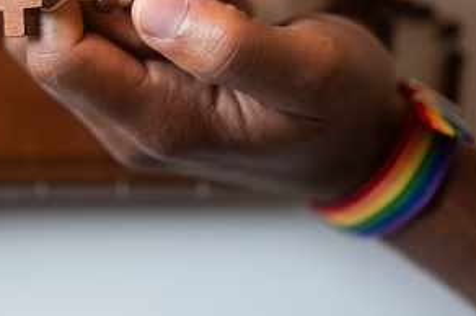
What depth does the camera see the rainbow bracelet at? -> I'd estimate 43.9 cm.
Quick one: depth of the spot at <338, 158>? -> It's roughly 42.7 cm from the lens.
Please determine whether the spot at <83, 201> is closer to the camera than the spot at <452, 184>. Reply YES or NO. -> NO.
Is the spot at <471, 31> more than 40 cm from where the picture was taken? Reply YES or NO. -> YES.
